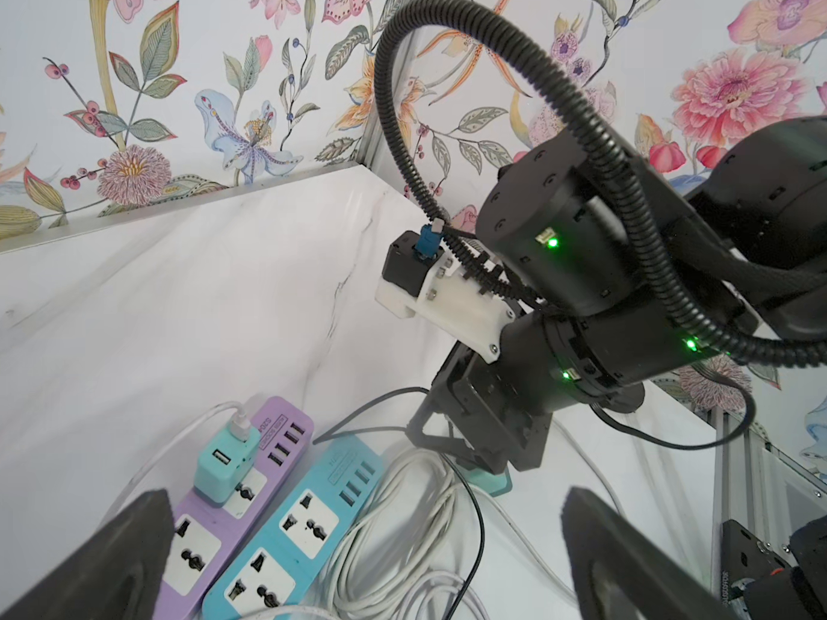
Horizontally, is the gripper on the left of the blue power strip at (268, 578)?
No.
Which lateral direction should the end effector move to line up with the purple power strip at (212, 531)?
Left.
Does the plug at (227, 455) fall inside a 0.1 m radius around the gripper's fingertips?
No.
